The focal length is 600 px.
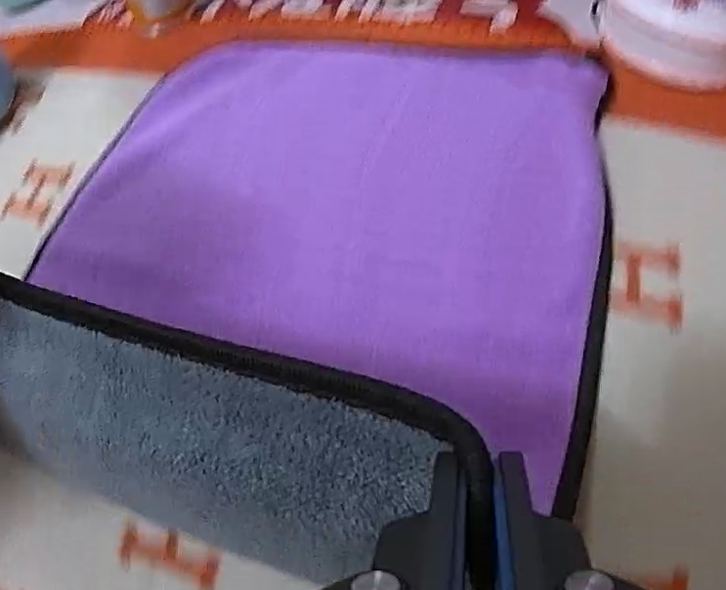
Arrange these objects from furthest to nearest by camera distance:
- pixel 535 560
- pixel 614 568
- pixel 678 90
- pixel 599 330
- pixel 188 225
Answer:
pixel 678 90 > pixel 188 225 > pixel 599 330 > pixel 614 568 > pixel 535 560

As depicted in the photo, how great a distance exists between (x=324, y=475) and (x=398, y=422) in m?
0.03

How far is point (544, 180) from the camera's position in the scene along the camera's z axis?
0.28 metres

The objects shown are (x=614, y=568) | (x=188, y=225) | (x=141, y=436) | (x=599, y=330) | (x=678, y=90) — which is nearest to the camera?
(x=141, y=436)

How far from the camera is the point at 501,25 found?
37.1cm

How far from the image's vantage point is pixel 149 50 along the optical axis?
0.41 metres

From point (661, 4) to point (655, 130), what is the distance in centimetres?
8.5

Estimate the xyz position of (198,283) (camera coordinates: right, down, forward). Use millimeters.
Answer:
(-78, -5, 276)

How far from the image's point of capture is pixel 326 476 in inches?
5.51

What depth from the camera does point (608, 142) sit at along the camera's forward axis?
0.975 feet

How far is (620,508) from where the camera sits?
0.653 feet

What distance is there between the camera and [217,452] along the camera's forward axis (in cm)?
15.0

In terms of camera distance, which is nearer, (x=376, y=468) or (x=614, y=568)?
(x=376, y=468)

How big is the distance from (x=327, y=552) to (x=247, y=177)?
8.43 inches

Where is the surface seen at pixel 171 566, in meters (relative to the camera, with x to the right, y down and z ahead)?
(-0.080, 0.104, 0.211)

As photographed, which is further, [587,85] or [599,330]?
[587,85]

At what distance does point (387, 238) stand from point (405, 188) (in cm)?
3.1

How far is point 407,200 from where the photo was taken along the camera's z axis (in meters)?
0.28

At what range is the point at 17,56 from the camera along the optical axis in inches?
17.73

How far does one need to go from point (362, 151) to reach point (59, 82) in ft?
0.91

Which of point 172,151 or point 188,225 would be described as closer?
point 188,225

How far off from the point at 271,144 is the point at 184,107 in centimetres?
7.5

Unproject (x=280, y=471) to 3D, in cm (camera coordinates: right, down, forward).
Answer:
(-2.1, 4.3, 14.4)
